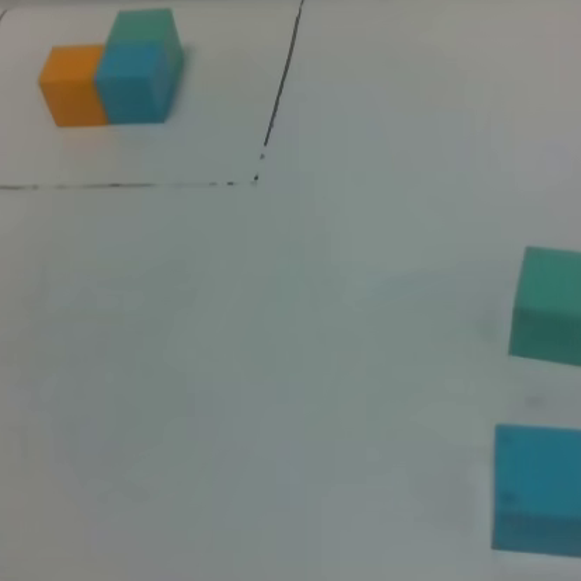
### Suppose the gripper slides to the right. Is it moving away from the teal-green cube seen at (x=562, y=289)?
no

### with the blue block seen at (x=546, y=468) stationary, does the gripper need to move left to line up with it?
no

### vertically in the picture, does the blue block seen at (x=546, y=468) go down or up to reach the teal-green cube seen at (x=562, y=289)?
up

### Is a 4.4 inches forward movement of the gripper going to overshoot the blue block seen at (x=546, y=468) with the fingertips?
no

